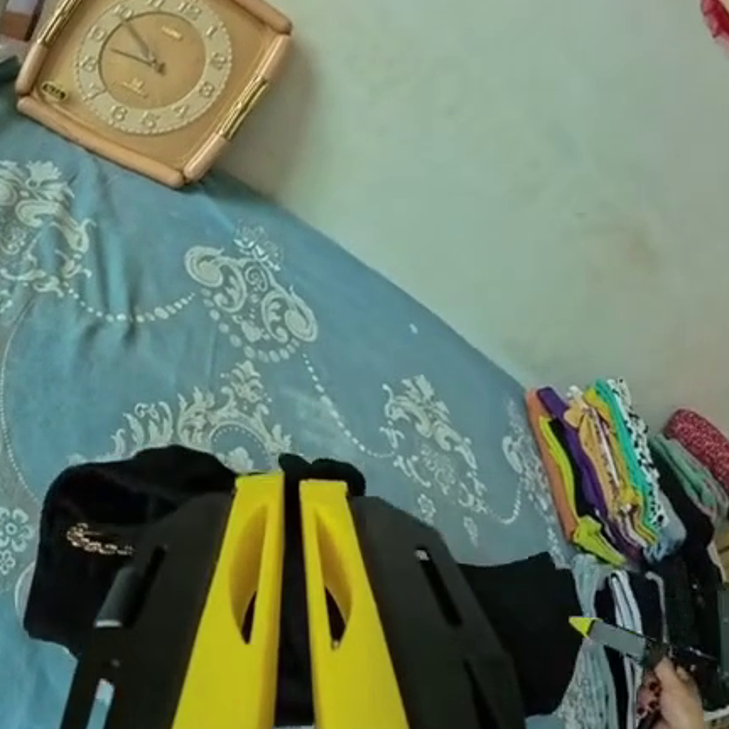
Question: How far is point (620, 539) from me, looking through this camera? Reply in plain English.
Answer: Close to 1.231 m.

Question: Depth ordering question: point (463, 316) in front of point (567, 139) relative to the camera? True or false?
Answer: false

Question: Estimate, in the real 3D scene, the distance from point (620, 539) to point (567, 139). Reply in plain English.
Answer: They're about 1.063 m apart.

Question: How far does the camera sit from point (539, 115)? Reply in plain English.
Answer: Approximately 1.019 m.

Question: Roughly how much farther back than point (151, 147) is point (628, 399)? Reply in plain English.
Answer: Close to 0.490 m.

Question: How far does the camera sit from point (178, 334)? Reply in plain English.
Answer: The depth is 0.658 m.

